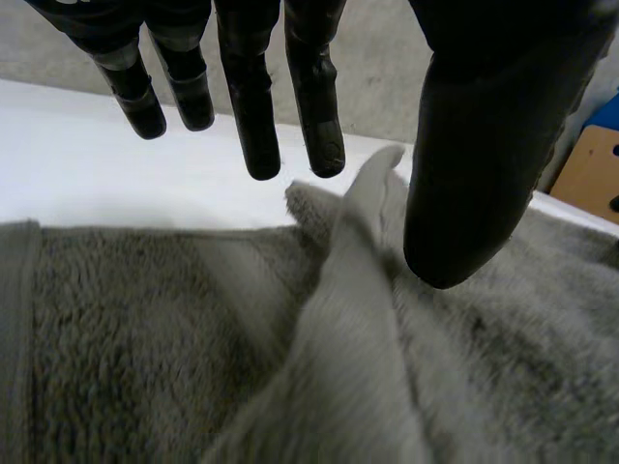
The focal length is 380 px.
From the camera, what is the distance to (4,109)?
1.119 ft

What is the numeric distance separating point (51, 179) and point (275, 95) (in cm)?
46.3

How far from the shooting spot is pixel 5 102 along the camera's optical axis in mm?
363

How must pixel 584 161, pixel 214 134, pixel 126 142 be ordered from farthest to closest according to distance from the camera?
1. pixel 584 161
2. pixel 214 134
3. pixel 126 142

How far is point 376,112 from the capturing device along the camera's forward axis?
75.3cm

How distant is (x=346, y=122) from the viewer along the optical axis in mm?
729

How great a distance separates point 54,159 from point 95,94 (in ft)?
1.018

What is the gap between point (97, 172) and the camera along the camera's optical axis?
25.6cm

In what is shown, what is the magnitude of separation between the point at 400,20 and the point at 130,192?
0.636 metres

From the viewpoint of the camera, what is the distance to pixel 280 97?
2.101 feet

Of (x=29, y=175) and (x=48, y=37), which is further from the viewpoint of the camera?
(x=48, y=37)

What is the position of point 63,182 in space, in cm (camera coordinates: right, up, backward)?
(-15.0, 3.2, -22.9)

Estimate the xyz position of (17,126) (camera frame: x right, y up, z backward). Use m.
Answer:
(-0.238, 0.089, -0.306)

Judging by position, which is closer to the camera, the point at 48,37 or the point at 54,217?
the point at 54,217

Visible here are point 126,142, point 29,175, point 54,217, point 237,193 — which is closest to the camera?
point 54,217

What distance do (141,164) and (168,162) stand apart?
2.3 cm

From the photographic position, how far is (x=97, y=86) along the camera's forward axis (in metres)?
0.509

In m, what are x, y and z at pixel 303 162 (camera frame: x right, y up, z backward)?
(-0.008, 0.080, -0.420)

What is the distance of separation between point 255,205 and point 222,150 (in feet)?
0.488

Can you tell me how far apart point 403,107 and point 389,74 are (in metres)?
0.082

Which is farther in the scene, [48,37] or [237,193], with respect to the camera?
[48,37]

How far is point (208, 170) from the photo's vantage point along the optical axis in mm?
314

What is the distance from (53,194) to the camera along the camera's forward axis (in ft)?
0.694
